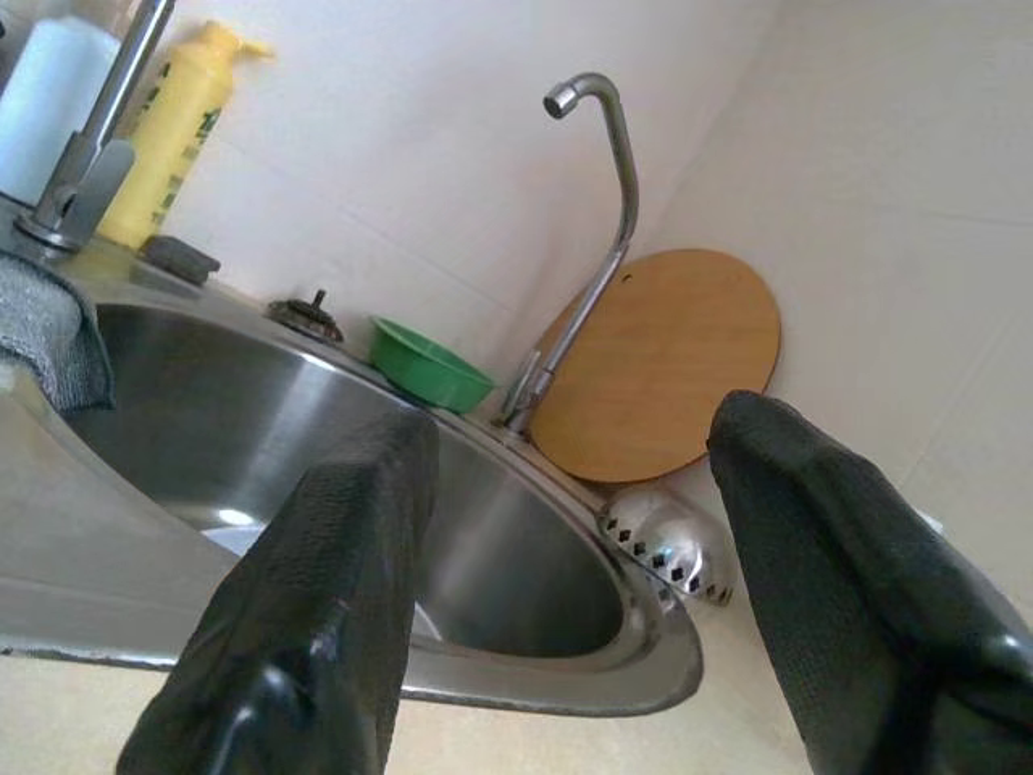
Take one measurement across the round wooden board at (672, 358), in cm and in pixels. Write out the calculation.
True size ≈ 28.1 cm
Edges: (597, 480), (735, 258)
Size in pixels = sqrt((735 - 597)^2 + (480 - 258)^2) = 261 px
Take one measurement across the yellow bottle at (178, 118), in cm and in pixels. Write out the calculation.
True size ≈ 18.8 cm
Edges: (103, 235), (233, 35)
Size in pixels = sqrt((233 - 103)^2 + (235 - 35)^2) = 239 px
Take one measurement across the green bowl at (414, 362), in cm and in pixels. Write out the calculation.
True size ≈ 12.0 cm
Edges: (373, 340), (480, 399)
Size in pixels = sqrt((480 - 373)^2 + (399 - 340)^2) = 122 px
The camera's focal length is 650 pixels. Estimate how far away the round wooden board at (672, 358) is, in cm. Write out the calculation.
Distance from the camera = focal length * true size / size in pixels = 650 * 28.1 / 261 = 70.0 cm
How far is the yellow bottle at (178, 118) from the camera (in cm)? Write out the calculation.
Distance from the camera = focal length * true size / size in pixels = 650 * 18.8 / 239 = 51.1 cm
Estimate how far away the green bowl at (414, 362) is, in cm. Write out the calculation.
Distance from the camera = focal length * true size / size in pixels = 650 * 12.0 / 122 = 63.9 cm
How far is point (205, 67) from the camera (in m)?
0.500
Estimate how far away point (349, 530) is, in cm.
6.4
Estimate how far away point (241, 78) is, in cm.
54.8
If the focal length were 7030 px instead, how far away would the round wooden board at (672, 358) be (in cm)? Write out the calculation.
Distance from the camera = focal length * true size / size in pixels = 7030 * 28.1 / 261 = 756.9 cm
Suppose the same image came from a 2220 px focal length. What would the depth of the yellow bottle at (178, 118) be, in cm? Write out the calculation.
Distance from the camera = focal length * true size / size in pixels = 2220 * 18.8 / 239 = 174.6 cm
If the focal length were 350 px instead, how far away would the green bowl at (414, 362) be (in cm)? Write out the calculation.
Distance from the camera = focal length * true size / size in pixels = 350 * 12.0 / 122 = 34.4 cm
